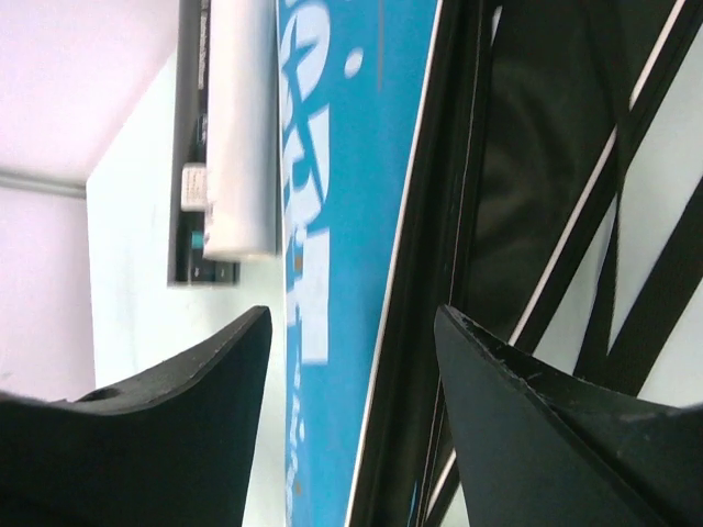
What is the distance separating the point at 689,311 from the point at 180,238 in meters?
0.405

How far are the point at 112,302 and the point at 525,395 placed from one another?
0.782 m

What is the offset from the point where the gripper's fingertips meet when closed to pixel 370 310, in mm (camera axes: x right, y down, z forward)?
(13, 12, 93)

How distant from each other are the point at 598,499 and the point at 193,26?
0.521 m

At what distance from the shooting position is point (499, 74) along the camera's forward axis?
0.249 meters

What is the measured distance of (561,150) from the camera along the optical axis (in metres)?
0.223

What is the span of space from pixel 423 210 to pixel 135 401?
0.178m

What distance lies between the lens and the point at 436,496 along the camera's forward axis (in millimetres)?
250

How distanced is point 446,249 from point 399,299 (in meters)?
0.037

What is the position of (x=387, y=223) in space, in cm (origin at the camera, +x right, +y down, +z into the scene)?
(2.0, -2.0, 24.0)

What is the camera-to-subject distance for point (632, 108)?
206 millimetres

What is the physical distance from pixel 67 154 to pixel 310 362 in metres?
0.775

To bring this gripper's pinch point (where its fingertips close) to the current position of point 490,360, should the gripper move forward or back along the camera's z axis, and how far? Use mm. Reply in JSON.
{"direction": "back", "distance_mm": 57}

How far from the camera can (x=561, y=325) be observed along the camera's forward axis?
0.233m

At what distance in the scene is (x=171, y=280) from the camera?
42.7cm

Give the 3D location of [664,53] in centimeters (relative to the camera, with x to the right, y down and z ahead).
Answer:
(14.9, -9.7, 19.9)

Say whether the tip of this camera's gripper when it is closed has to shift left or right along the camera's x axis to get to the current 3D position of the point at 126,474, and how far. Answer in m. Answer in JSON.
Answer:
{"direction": "left", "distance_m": 0.029}

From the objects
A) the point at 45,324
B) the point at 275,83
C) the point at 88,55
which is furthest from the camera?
the point at 45,324

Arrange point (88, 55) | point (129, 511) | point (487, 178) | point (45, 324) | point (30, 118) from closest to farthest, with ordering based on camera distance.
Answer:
point (129, 511) → point (487, 178) → point (88, 55) → point (30, 118) → point (45, 324)

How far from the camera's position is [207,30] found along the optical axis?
1.445ft

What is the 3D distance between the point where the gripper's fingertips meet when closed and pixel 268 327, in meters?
0.028

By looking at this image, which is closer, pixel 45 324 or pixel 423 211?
pixel 423 211

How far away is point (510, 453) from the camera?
0.077 metres

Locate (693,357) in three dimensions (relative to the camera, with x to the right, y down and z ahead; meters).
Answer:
(0.162, 0.046, 0.196)

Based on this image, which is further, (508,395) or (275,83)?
(275,83)

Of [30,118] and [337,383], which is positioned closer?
[337,383]

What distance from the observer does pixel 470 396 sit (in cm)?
10.2
